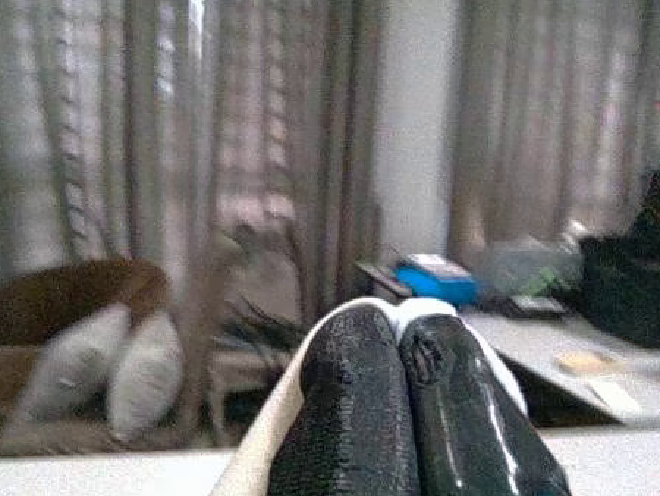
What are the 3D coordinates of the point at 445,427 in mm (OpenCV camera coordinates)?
(13, 20, 65)

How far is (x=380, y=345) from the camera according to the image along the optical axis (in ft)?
0.27

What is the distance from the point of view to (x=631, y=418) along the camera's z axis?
2.787 feet

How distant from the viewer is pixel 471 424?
2.54 inches

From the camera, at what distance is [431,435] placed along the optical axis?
0.213 feet

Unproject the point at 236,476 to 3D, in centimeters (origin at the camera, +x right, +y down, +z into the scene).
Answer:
(-1.5, 3.7, 9.4)

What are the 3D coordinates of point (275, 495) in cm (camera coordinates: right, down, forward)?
(-0.6, 2.6, 6.1)

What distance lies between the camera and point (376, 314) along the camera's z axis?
0.305 ft

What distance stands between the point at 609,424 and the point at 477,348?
0.91m

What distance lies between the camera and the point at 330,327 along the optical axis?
0.297ft

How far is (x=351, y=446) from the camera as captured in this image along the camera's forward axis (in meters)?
0.06

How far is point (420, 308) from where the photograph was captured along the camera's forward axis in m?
0.10

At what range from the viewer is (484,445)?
0.06m
